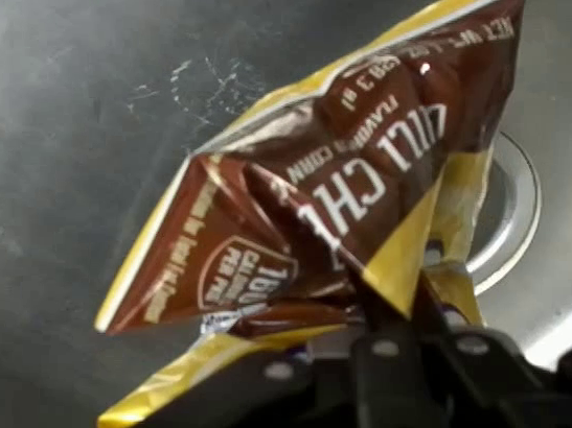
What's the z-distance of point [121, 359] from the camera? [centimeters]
40.6 cm.

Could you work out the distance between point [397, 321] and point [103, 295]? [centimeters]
27.4 cm.

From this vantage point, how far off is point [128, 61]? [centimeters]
32.7 cm.

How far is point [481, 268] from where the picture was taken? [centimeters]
42.0 cm.

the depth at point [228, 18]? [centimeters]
32.2 cm.

